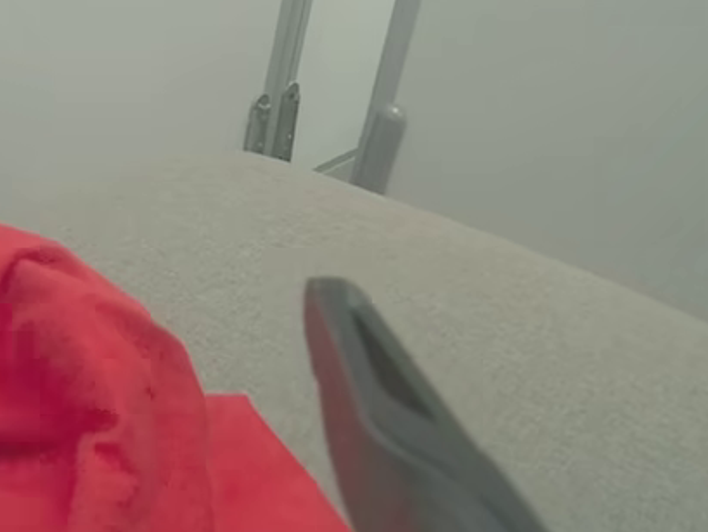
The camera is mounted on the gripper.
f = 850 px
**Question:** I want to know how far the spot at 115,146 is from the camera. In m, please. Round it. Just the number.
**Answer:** 0.89

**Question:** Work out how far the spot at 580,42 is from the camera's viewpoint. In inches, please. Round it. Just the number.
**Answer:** 38

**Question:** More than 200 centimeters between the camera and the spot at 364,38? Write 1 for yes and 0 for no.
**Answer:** 0

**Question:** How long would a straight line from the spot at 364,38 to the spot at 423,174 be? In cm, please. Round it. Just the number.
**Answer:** 18

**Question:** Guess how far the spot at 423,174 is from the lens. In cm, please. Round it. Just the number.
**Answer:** 107

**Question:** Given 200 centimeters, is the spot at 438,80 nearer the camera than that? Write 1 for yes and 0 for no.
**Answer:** 1

